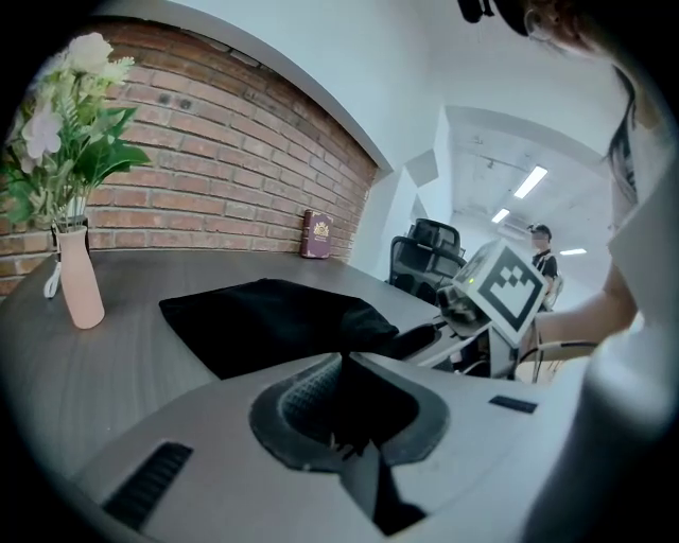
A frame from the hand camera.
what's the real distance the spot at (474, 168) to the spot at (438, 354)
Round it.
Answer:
401 centimeters
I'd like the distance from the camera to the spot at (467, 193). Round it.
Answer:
341 centimeters
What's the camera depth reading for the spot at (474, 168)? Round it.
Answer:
231 centimeters
